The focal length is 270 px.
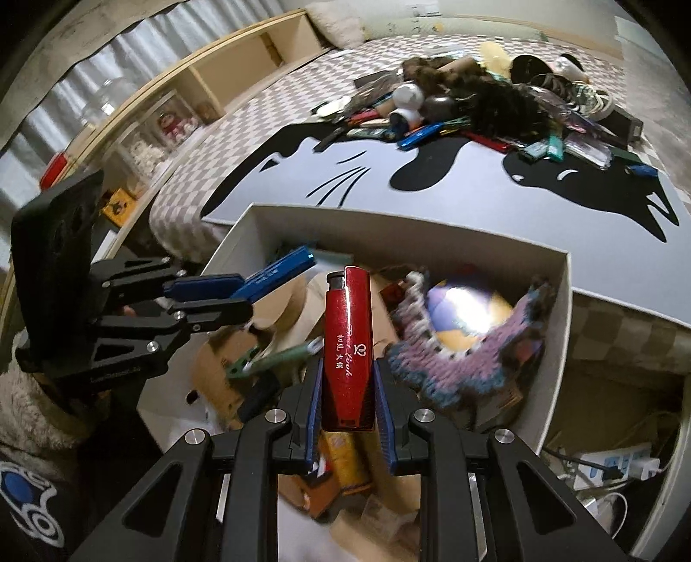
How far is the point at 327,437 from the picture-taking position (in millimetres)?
192

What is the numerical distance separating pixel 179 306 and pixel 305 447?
0.119 m

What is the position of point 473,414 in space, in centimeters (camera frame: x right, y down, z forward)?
(8.9, 8.3, 16.2)

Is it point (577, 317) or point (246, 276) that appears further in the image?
point (246, 276)

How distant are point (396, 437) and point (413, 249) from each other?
164mm

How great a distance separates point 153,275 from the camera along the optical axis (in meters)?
0.155

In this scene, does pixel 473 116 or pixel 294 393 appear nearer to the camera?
pixel 294 393

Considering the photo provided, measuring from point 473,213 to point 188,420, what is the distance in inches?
15.14

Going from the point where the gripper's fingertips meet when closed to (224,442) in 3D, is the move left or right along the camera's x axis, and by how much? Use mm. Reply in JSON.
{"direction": "left", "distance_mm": 40}

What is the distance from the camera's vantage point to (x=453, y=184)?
0.248m

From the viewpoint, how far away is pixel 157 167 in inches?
24.23

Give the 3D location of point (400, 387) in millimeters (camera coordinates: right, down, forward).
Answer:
(20, 34, 96)

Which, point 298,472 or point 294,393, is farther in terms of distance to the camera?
point 294,393

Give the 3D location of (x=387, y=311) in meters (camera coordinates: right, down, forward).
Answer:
(0.028, 0.010, 0.193)

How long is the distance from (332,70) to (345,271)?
3.188 ft

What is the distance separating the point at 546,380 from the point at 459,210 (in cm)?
17.1

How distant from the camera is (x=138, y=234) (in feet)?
2.315

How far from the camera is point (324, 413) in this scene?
10.5cm

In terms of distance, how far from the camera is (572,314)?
171 mm

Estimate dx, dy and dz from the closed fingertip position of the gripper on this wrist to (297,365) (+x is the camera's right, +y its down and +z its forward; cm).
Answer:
(-4.2, 1.9, 7.9)

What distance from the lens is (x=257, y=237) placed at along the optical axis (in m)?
0.294

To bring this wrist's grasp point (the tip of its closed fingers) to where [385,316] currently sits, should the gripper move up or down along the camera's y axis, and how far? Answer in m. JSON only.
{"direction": "up", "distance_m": 0.023}

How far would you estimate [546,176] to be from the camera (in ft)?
0.712

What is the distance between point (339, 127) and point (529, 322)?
453 mm

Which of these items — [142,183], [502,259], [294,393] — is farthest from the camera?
[142,183]

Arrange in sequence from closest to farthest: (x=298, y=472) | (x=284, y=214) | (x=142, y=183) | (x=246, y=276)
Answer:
(x=298, y=472), (x=284, y=214), (x=246, y=276), (x=142, y=183)

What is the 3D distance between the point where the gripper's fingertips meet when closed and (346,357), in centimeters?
2.0
